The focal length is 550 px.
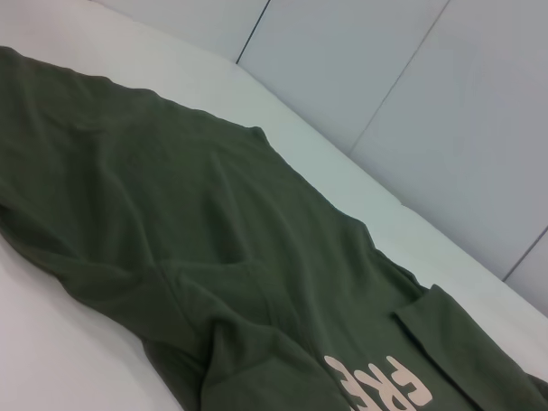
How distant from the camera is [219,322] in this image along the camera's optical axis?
304 millimetres

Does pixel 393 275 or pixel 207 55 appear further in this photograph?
pixel 207 55

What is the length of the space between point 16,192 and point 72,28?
1.745 ft

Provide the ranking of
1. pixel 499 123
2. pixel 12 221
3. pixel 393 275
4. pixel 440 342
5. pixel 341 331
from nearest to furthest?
pixel 12 221 → pixel 341 331 → pixel 440 342 → pixel 393 275 → pixel 499 123

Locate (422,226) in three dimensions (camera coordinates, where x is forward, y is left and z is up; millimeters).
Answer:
(944, -253, -36)

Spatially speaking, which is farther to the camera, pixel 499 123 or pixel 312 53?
pixel 312 53

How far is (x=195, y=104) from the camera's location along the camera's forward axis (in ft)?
2.710

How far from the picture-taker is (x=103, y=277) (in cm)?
31.2

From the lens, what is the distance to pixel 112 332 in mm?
310

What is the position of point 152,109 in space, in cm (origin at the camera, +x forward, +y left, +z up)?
(65.8, 14.5, 11.4)

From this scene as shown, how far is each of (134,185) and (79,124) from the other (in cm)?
9.8

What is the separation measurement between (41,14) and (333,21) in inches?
24.44

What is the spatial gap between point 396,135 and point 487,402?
0.690m

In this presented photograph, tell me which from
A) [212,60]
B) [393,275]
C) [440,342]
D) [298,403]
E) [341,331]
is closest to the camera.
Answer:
[298,403]

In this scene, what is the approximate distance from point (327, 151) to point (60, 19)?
50.4cm

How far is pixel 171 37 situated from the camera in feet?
3.837

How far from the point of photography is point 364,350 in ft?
1.462

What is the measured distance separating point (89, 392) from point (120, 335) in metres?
0.049

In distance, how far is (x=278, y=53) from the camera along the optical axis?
1.270 meters

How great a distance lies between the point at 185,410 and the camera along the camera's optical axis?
28.8 centimetres

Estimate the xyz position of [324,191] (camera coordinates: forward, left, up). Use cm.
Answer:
(79.7, -7.3, 2.0)

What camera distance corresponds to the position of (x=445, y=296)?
22.52 inches

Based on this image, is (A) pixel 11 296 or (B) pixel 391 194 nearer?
(A) pixel 11 296
